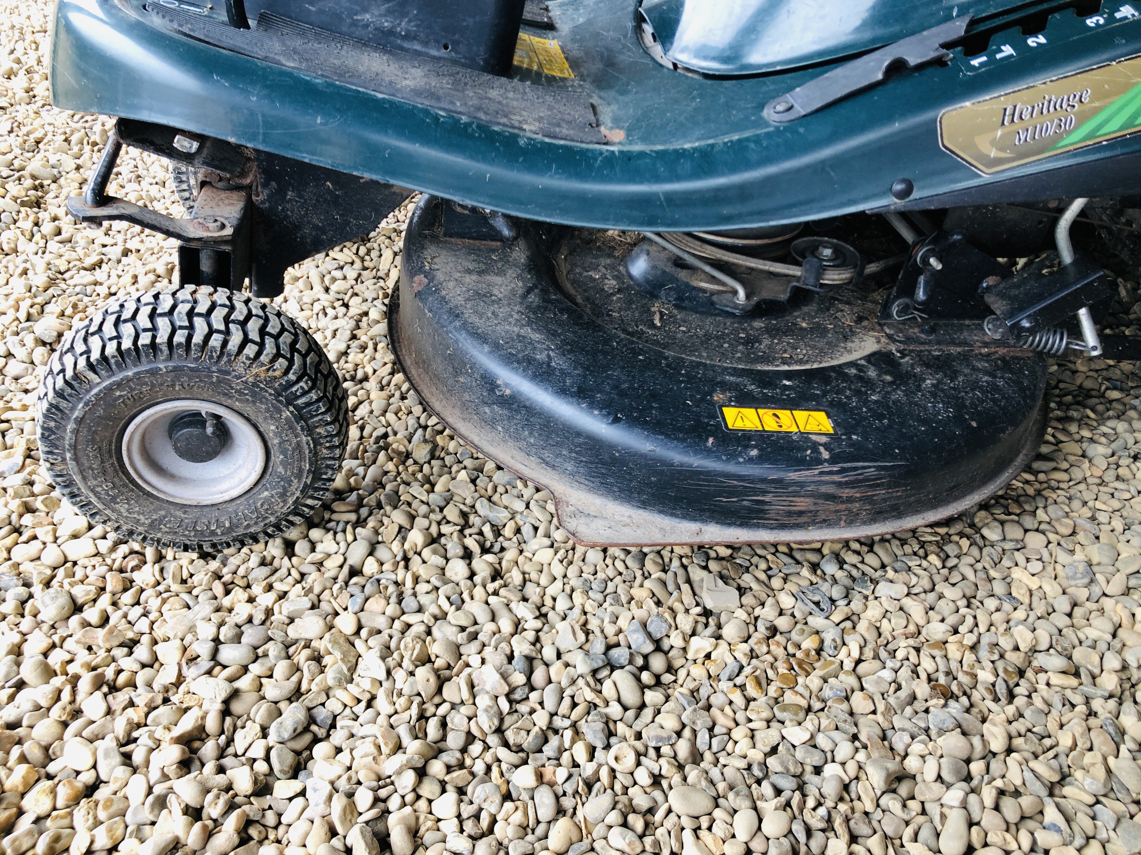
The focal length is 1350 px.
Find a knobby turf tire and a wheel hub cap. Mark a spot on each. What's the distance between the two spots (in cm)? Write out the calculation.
Knobby turf tire: at (197, 371), depth ≈ 123.6 cm
Wheel hub cap: at (193, 451), depth ≈ 130.7 cm
Offset across the image ≈ 7.9 cm
Depth offset = 130.7 − 123.6 = 7.1 cm
Total distance = √(offset across the image² + depth offset²) = √(7.9² + 7.1²) = 10.6 cm
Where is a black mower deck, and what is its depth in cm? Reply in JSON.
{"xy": [696, 398], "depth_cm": 130.1}
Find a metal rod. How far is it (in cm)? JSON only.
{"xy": [1068, 260], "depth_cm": 135.9}
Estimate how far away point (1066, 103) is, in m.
1.191
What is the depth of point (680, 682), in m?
1.304
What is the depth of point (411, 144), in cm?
122.0
